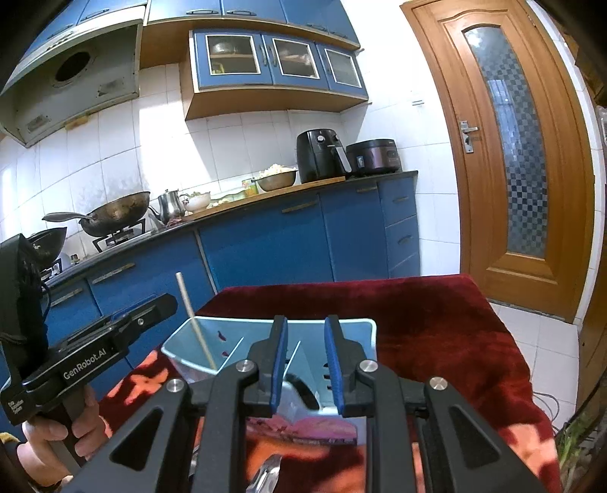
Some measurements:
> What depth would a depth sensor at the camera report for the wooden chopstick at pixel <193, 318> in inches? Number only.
9.0
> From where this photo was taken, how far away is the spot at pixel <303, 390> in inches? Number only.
5.6
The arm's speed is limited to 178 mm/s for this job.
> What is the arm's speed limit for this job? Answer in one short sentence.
The arm's speed limit is 178 mm/s.
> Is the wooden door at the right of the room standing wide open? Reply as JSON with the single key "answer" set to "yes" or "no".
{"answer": "no"}
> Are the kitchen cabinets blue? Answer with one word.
Yes
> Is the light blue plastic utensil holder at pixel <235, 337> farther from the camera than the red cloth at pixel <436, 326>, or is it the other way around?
red cloth
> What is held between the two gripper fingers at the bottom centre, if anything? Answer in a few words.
Nothing, the fingers are apart
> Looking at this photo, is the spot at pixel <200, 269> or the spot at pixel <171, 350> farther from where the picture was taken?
spot at pixel <200, 269>
